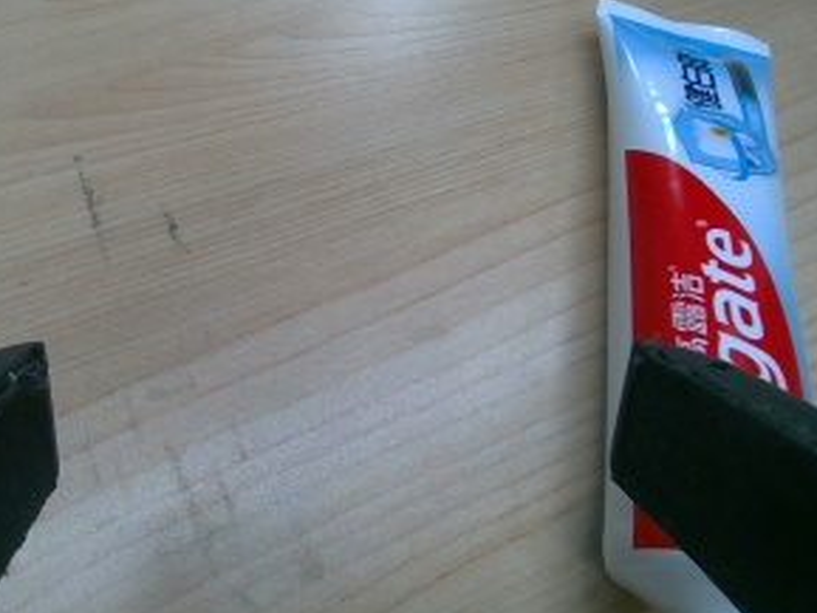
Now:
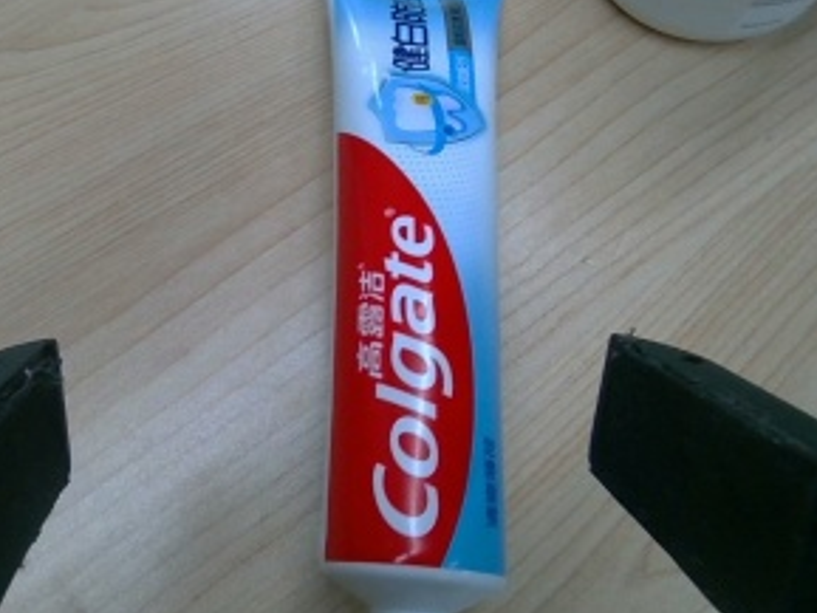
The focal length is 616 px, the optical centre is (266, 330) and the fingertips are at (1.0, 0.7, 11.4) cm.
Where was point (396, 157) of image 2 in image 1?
[704, 176]
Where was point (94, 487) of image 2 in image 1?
[340, 443]
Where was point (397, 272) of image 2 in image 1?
[717, 278]
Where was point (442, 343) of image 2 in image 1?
[772, 350]
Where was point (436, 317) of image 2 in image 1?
[763, 325]
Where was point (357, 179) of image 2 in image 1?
[659, 191]
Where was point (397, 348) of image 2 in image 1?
[725, 347]
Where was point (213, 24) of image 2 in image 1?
[476, 44]
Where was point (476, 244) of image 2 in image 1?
[785, 269]
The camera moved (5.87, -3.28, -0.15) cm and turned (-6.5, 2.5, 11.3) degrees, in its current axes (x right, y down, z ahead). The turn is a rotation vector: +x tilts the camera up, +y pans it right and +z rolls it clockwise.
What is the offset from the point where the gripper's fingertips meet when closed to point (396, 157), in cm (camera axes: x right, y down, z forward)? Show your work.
Match in image 1: (704, 176)
Lens distortion: small
Corrected for the turn = (704, 176) rotated by (6.5, -2.5, -11.3) degrees = (637, 22)
Parallax in x = 637 - 396 = 241 px
Pixels from centre = 637 - 266 = 371 px
Depth = (focal length * move right - pixels from centre * move ahead) / parallax = (616 * 5.87 - 371 * (-0.15)) / 241 = (3615.92 - (-55.65)) / 241 = 3671.57 / 241 = 15.2 cm
Right of the camera = (x - centre x) * depth / focal length = (396 - 266) * 15.2 / 616 = 3.2 cm
Down from the camera = (y - centre y) * depth / focal length = (157 - 330) * 15.2 / 616 = -4.3 cm
From the fingertips = (right, down, depth) - fingertips = (3.2, -4.3, 15.2) - (1.0, 0.7, 11.4) = (2.2, -5.0, 3.8) cm
Between the fingers? no
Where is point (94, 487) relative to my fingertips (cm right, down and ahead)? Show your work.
Match in image 1: (340, 443)
Lens distortion: small
Corrected for the turn = (340, 443) rotated by (6.5, -2.5, -11.3) degrees = (326, 358)
Parallax in x = 326 - 94 = 232 px
Pixels from centre = 326 - 266 = 60 px
Depth = (focal length * move right - pixels from centre * move ahead) / parallax = (616 * 5.87 - 60 * (-0.15)) / 232 = (3615.92 - (-9)) / 232 = 3624.92 / 232 = 15.6 cm
Right of the camera = (x - centre x) * depth / focal length = (94 - 266) * 15.6 / 616 = -4.4 cm
Down from the camera = (y - centre y) * depth / focal length = (487 - 330) * 15.6 / 616 = 4.0 cm
From the fingertips = (right, down, depth) - fingertips = (-4.4, 4.0, 15.6) - (1.0, 0.7, 11.4) = (-5.4, 3.3, 4.2) cm
Between the fingers? no
